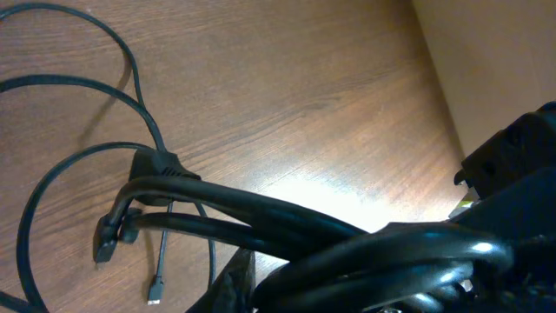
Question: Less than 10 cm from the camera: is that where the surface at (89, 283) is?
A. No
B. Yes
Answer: A. No

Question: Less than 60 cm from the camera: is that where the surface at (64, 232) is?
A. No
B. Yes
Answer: B. Yes

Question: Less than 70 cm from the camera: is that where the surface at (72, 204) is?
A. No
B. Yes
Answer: B. Yes

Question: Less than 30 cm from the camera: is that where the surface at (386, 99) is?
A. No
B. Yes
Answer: A. No

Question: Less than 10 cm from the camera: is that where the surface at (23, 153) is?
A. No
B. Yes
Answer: A. No

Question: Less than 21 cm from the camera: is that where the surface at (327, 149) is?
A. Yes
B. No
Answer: B. No

